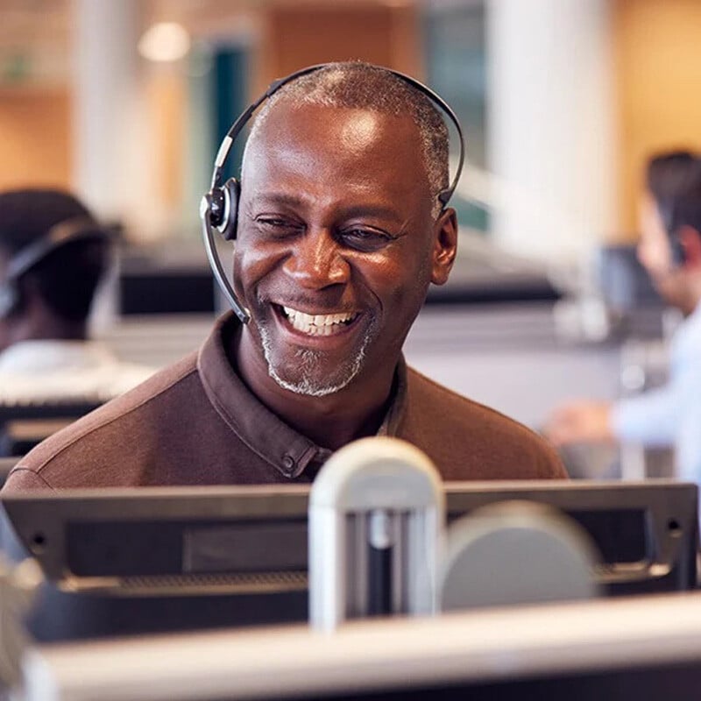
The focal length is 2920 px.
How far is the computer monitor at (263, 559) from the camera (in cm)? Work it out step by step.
Opposite edges: (13, 546), (695, 494)
Real size: about 38.7 cm
Size in pixels = sqrt((695 - 13)^2 + (546 - 494)^2) = 684 px
Distance = focal length * real size / size in pixels = 2920 * 38.7 / 684 = 165.2 cm
